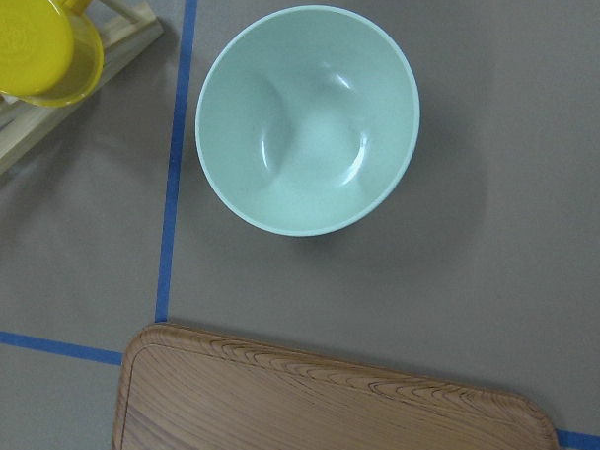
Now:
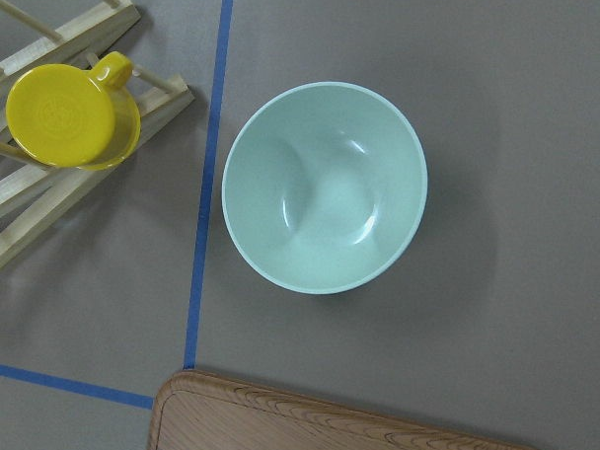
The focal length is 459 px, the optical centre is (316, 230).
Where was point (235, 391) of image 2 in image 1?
[211, 343]
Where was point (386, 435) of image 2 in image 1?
[369, 385]
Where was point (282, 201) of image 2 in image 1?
[261, 142]
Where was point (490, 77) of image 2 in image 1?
[485, 10]
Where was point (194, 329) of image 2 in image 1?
[166, 280]
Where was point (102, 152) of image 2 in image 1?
[58, 83]
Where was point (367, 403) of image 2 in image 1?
[350, 353]
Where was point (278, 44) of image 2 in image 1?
out of view
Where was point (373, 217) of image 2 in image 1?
[358, 159]
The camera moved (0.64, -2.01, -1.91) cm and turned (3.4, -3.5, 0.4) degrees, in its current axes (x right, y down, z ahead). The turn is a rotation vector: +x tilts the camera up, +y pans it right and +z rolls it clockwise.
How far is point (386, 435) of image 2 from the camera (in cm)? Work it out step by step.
In image 1: (369, 385)
Lens distortion: small
Corrected for the turn = (369, 385) rotated by (-3.4, 3.5, -0.4) degrees = (400, 417)
Shift in y = 417 - 435 = -18 px
Pixels from centre = 417 - 230 = 187 px
Depth = (focal length · move down - pixels from centre · move ahead) / shift = (459 · (-2.01) - 187 · (-1.91)) / (-18) = (-922.59 - (-357.17)) / (-18) = -565.42 / (-18) = 31.4 cm
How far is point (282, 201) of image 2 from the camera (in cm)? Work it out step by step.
In image 1: (261, 142)
Lens distortion: small
Corrected for the turn = (261, 142) rotated by (-3.4, 3.5, -0.4) degrees = (289, 171)
Shift in y = 171 - 201 = -30 px
Pixels from centre = 171 - 230 = -59 px
Depth = (focal length · move down - pixels from centre · move ahead) / shift = (459 · (-2.01) - (-59) · (-1.91)) / (-30) = (-922.59 - 112.69) / (-30) = -1035.28 / (-30) = 34.5 cm
